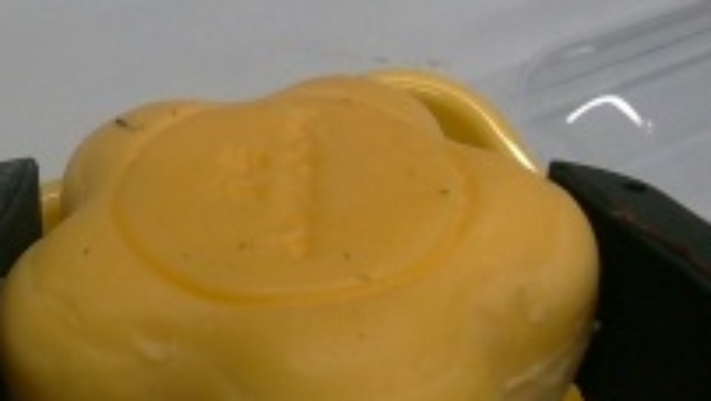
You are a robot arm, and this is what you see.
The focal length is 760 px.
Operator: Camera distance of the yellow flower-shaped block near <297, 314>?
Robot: 6.6 cm
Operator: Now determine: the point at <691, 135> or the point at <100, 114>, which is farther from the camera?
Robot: The point at <691, 135>
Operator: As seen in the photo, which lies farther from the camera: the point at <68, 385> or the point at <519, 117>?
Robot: The point at <519, 117>
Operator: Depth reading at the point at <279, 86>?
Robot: 18.5 cm
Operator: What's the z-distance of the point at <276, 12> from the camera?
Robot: 19.5 cm
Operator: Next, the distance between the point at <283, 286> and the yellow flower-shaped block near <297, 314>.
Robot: 0.3 cm
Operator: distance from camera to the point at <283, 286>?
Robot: 6.8 cm
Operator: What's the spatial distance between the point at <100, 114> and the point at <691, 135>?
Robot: 14.3 cm
